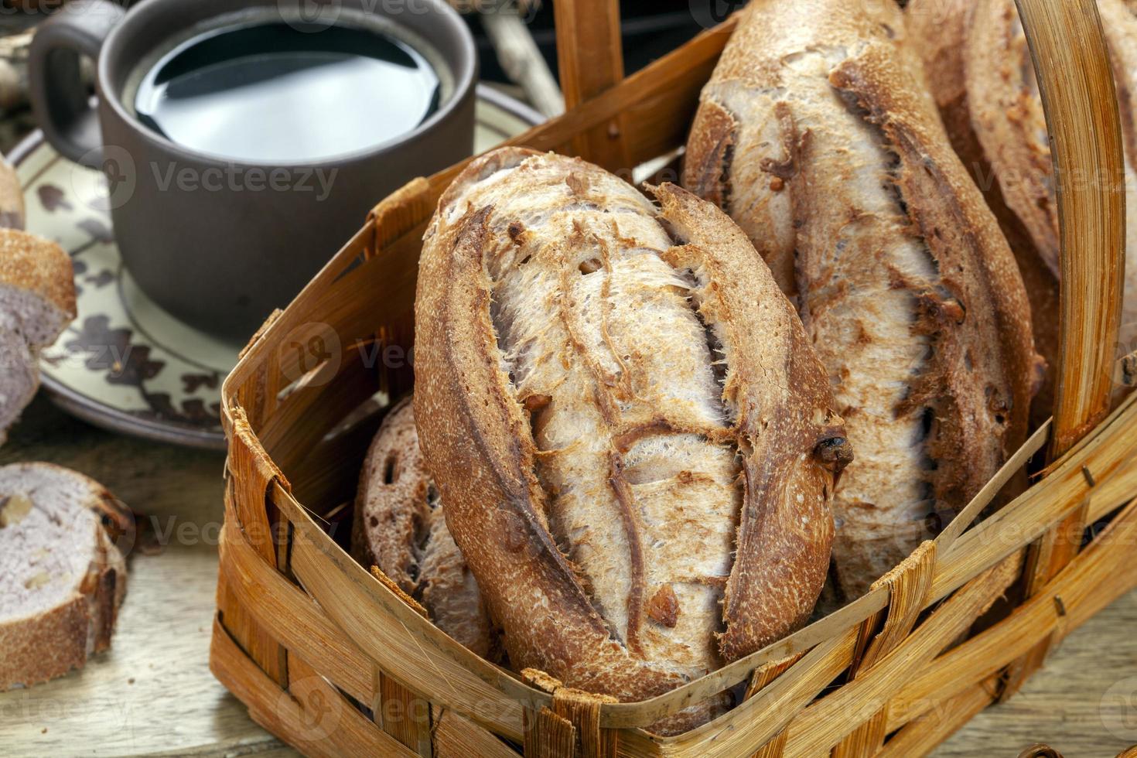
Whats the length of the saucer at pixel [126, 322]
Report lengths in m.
0.149m.
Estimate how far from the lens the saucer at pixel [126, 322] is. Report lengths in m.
0.487m or so.
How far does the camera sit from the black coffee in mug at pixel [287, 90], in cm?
48.9cm or so.
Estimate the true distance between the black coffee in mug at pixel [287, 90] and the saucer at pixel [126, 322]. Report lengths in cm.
They're about 7.8cm apart.
